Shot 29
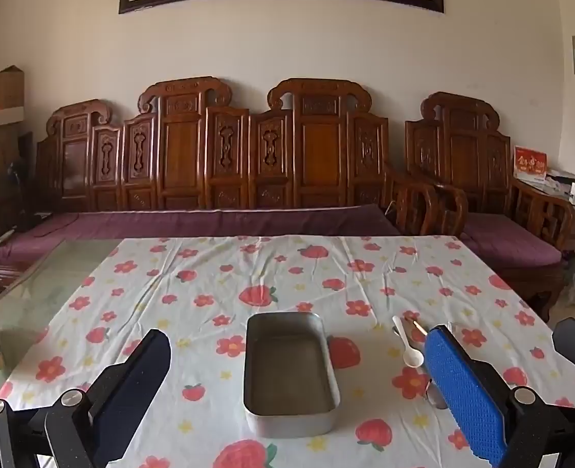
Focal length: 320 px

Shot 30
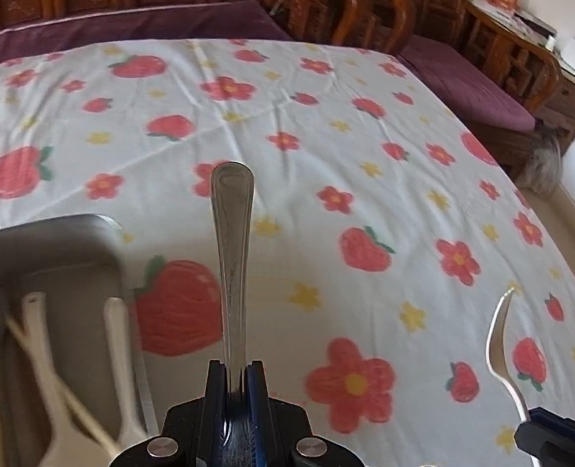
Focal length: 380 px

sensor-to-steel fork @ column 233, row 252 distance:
0.15 meters
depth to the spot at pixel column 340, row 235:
0.34 meters
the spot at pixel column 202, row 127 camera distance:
0.40 meters
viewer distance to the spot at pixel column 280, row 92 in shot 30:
0.49 meters
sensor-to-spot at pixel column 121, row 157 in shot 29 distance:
1.51 meters
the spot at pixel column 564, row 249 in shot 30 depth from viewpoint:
1.37 meters
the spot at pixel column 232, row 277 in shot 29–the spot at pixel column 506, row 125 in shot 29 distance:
1.80 meters
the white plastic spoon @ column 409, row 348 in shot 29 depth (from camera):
0.49 meters
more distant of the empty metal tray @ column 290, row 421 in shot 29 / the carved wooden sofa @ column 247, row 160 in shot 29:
The carved wooden sofa
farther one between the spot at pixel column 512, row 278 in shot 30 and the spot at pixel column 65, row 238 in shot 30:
The spot at pixel column 512, row 278 in shot 30
